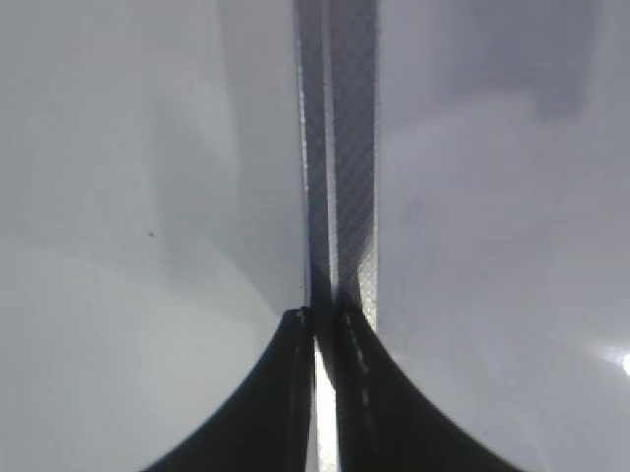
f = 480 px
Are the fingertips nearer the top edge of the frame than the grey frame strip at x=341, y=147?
No.
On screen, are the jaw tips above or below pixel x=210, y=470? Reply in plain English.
In the picture, the jaw tips are above pixel x=210, y=470.
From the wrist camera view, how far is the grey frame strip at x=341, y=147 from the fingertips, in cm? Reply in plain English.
The Euclidean distance from the gripper fingertips to the grey frame strip at x=341, y=147 is 5.4 cm.
